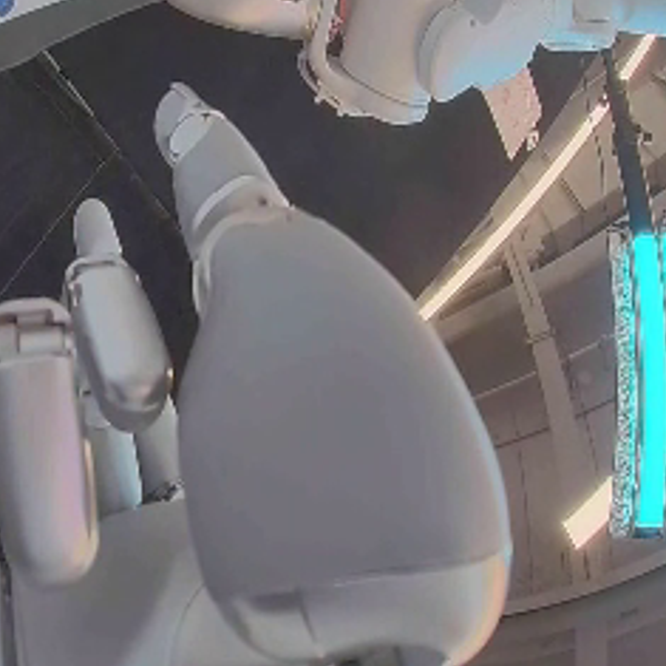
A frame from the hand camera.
- Let me know whether the spot at (508, 415) is farther from the camera than 1 metre.
- Yes.
- From the camera, how far is the spot at (9, 239)? Measure in meters.
- 0.56 metres.
- Under 2 metres from the camera, the spot at (423, 154)?
- Yes.
- How far back from the lens is the spot at (494, 296)? Measure in meters.
- 3.03 metres.
- Along the viewing direction, how far away is the spot at (460, 338)? Measure in meters.
- 3.07 metres.
- The spot at (477, 205) is it farther from camera than the spot at (460, 114)?
- Yes.
